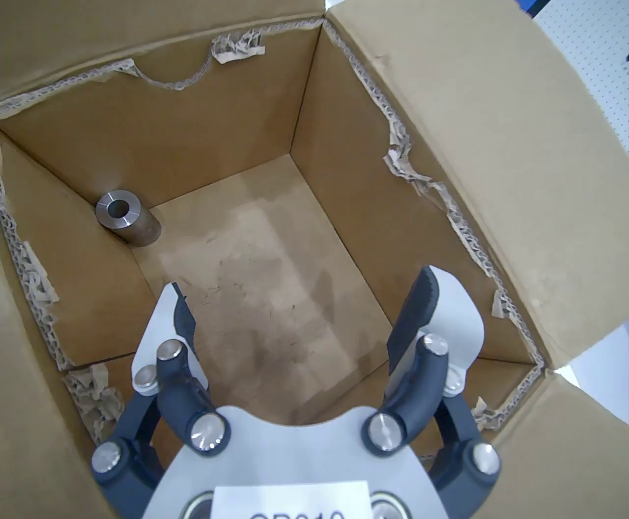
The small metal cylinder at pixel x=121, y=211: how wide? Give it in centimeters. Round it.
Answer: About 3 cm
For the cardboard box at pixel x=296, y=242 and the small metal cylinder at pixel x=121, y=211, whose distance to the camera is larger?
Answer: The cardboard box
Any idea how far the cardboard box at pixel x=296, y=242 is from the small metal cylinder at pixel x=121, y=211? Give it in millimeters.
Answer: About 178 mm
